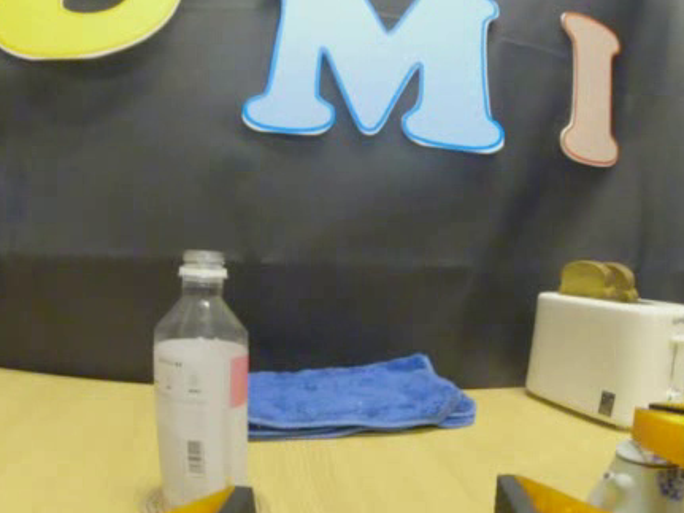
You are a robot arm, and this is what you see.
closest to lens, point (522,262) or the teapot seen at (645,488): The teapot seen at (645,488)
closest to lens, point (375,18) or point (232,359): Point (232,359)
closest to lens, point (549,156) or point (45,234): Point (45,234)
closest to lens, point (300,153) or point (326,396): Point (326,396)
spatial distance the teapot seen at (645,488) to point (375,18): 73.8 cm
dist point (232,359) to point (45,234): 43.8 cm
